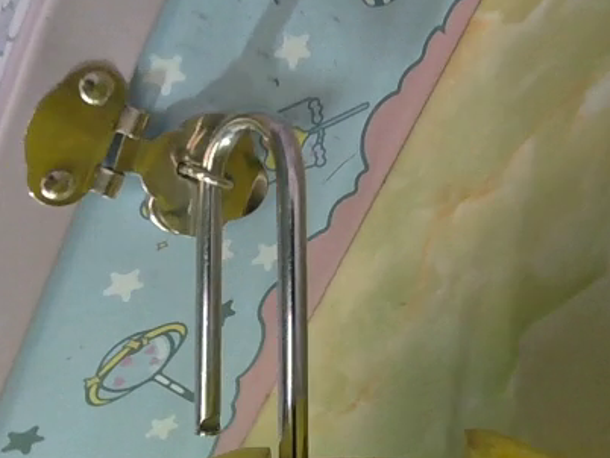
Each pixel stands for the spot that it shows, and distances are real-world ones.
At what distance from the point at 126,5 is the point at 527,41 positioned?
0.236ft

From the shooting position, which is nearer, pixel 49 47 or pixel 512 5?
pixel 49 47

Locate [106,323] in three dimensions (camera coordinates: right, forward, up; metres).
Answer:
(-0.039, 0.120, -0.019)

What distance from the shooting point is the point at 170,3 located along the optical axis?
9.3 cm

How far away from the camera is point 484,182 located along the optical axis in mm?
111

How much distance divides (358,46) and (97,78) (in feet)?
0.161

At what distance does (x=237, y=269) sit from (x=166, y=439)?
48mm

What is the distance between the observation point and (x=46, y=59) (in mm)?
86

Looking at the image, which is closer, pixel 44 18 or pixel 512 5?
pixel 44 18

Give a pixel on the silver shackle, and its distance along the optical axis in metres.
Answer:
(293, 332), 0.082 metres

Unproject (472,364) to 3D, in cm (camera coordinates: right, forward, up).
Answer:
(3.0, 10.4, -2.4)

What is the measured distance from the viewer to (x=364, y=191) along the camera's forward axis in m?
0.129

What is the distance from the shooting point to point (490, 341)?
102mm

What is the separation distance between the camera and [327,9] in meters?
0.107

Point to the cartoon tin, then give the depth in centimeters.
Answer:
(243,59), 10.3 centimeters

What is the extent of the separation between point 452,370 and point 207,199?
0.054 metres

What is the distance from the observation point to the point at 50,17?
0.086 m

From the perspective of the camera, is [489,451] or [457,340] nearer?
[489,451]

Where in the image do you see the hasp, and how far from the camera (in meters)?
[106, 150], 0.095 meters

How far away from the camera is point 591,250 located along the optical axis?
9.2 centimetres
